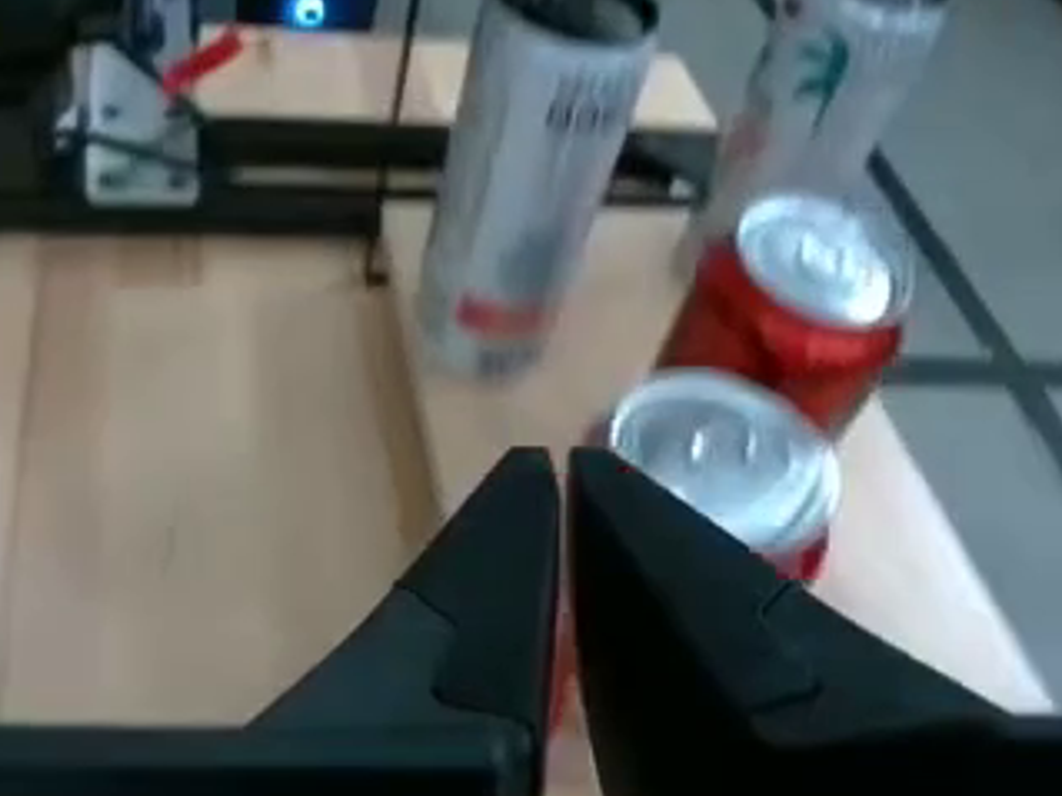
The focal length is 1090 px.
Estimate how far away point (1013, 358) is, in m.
1.929
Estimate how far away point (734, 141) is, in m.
0.446
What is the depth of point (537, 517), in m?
0.087
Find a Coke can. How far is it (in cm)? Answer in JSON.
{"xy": [707, 431], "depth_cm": 26.0}
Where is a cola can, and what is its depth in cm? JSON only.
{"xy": [560, 54], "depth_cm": 32.9}
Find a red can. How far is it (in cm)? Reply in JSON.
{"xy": [790, 321], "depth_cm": 30.7}
